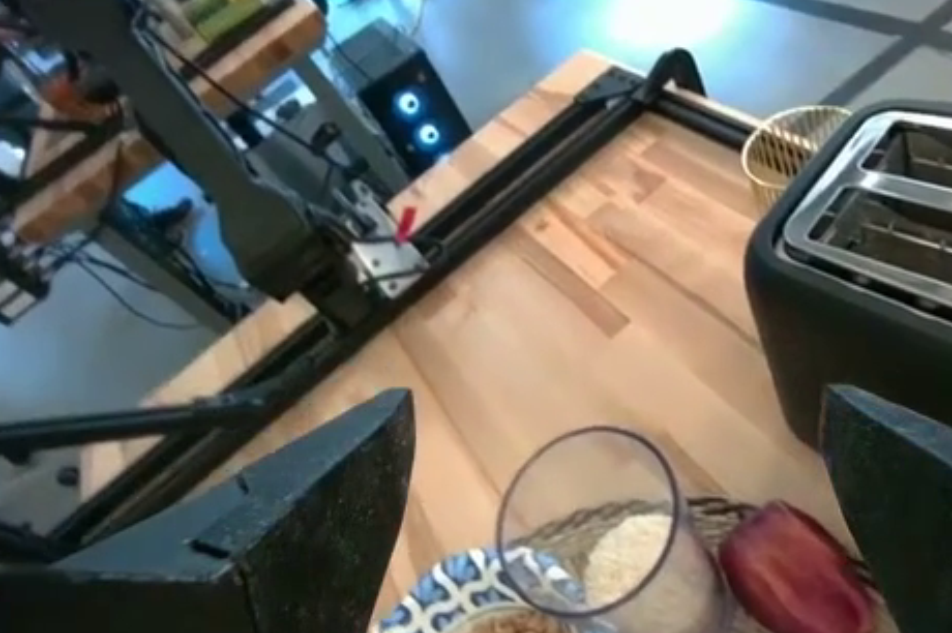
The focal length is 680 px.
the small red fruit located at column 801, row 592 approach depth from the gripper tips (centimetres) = 16.3
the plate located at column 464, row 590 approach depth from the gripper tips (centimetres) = 24.2
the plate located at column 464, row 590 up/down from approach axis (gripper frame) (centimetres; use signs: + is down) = 26.5
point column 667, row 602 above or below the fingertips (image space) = below
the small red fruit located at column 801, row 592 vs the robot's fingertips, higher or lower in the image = lower
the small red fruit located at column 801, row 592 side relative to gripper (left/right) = right
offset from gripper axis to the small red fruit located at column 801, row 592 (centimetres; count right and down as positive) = (10.4, 19.2)
